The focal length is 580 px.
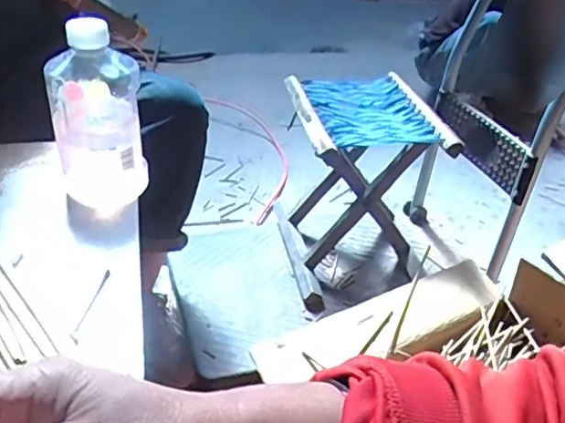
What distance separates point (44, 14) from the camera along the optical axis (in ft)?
3.054

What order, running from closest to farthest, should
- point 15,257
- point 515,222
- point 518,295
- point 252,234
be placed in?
point 15,257, point 518,295, point 515,222, point 252,234

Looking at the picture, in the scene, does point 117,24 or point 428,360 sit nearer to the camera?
point 428,360

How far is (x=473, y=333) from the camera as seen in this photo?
0.819m

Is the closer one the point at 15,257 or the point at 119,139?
the point at 15,257

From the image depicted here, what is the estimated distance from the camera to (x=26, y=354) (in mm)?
488

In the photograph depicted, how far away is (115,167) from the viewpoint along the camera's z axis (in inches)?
25.97

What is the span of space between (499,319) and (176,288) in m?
0.545

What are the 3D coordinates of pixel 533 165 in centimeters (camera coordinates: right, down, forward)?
(39.8, -7.3, 90.6)

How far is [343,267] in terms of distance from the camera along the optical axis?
3.590 ft

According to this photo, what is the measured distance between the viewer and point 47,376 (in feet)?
0.732

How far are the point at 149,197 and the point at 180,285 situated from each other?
18.5 centimetres

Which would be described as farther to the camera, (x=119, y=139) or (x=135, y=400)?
(x=119, y=139)

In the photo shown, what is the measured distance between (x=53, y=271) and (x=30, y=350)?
0.103 m

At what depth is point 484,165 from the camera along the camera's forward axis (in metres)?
1.026

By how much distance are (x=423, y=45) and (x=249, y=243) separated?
1.325 metres

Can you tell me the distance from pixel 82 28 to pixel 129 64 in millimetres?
64

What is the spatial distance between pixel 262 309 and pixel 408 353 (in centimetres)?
29.6

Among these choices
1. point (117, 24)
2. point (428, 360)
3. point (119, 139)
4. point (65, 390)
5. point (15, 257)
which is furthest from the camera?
point (117, 24)

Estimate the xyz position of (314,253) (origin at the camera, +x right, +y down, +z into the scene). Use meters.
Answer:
(0.058, 0.076, 1.040)

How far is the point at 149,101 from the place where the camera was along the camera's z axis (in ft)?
2.767

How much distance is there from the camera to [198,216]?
1.425 meters

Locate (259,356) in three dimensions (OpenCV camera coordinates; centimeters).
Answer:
(-3.0, 19.0, 75.7)
